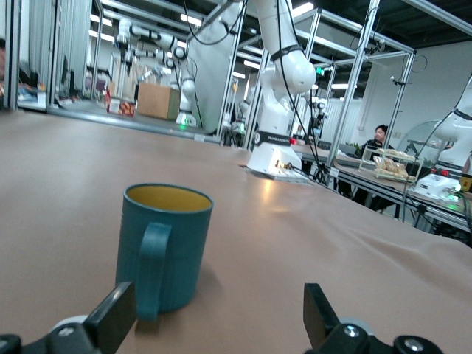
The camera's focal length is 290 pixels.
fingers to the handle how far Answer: around 7.0 centimetres
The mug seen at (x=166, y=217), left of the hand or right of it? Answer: left
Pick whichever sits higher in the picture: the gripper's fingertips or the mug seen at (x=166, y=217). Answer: the mug seen at (x=166, y=217)
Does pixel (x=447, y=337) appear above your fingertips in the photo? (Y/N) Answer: N
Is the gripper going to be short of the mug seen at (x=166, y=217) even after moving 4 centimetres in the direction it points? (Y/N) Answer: Y
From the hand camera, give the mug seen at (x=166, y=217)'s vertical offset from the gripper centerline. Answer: up 2.7 centimetres
